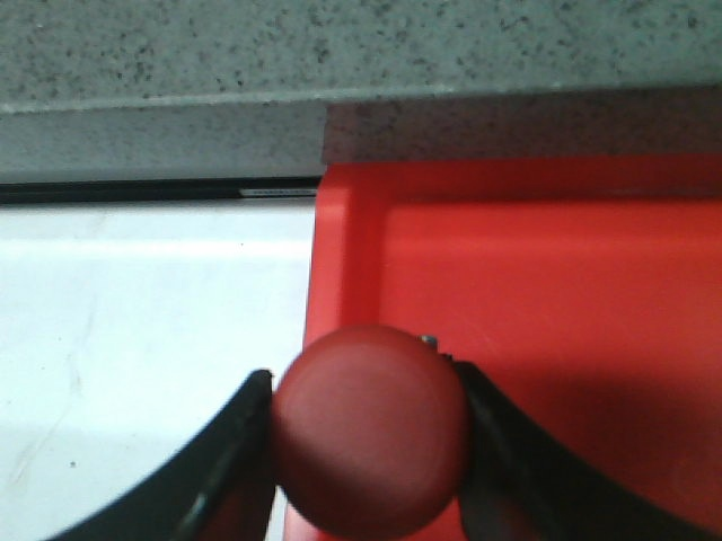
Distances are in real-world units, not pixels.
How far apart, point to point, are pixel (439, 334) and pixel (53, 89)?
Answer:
Around 16.4 cm
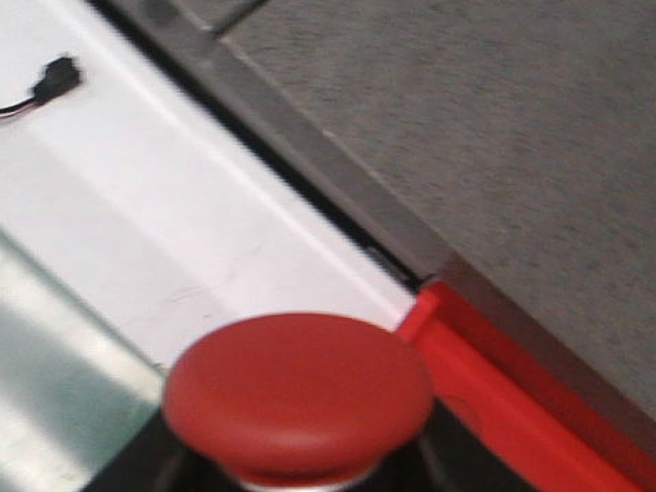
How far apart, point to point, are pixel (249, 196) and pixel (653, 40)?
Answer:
Around 35.7 cm
